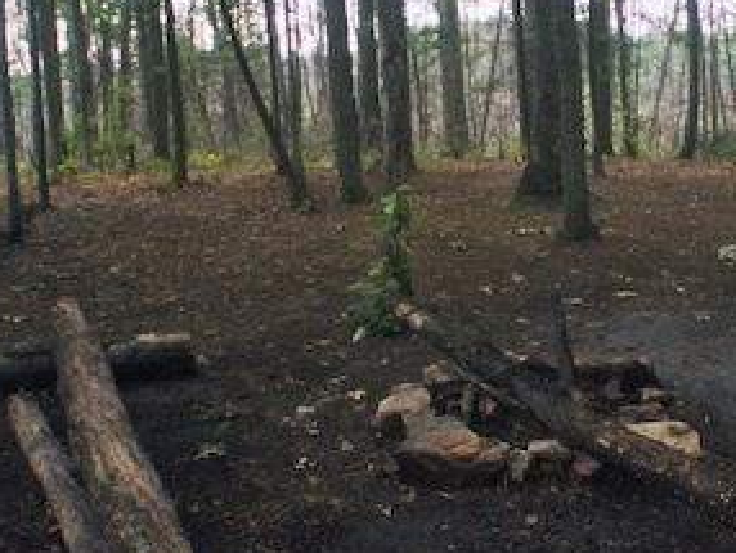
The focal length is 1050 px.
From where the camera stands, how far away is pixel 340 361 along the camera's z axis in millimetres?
8107

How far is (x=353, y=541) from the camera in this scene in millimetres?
5394

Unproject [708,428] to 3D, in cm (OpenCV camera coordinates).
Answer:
(204, 91, 612)

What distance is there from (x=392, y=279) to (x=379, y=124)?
7865 mm

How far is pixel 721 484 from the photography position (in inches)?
189

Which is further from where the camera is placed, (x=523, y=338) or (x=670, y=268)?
(x=670, y=268)

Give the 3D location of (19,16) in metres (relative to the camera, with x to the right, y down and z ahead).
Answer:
(-11.40, -8.79, 37.33)

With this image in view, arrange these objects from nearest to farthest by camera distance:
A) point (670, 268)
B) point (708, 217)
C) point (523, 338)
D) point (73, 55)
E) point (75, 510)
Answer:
point (75, 510) → point (523, 338) → point (670, 268) → point (708, 217) → point (73, 55)

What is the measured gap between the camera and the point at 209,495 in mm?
6045

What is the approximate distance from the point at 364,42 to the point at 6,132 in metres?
5.34

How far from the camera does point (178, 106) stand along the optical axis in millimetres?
17057

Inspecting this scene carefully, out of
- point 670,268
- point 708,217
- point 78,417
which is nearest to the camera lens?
point 78,417

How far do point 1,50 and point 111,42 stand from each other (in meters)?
17.1

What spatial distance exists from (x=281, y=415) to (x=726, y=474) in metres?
3.04

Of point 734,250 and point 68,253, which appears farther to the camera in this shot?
point 68,253

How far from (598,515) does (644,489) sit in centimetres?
36

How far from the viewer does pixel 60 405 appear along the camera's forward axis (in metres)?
7.32

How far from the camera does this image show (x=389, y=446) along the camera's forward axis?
645 cm

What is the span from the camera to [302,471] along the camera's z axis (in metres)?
6.25

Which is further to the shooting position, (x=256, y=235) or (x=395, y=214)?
(x=256, y=235)

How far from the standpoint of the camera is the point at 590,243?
10.8 m

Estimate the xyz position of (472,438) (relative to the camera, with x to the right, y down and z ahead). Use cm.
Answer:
(60, 89, 590)

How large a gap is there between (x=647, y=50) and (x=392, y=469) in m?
57.4
